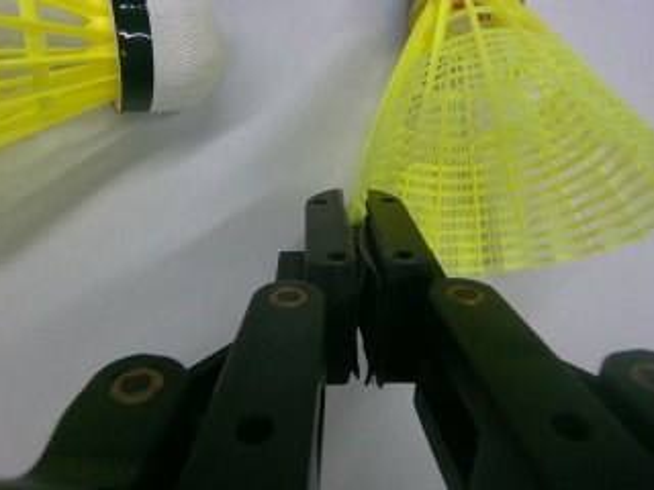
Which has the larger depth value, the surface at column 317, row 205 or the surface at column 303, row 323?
The surface at column 317, row 205

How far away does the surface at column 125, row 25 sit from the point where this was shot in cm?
8.0 centimeters

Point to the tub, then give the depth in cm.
The camera can't see the tub from here.

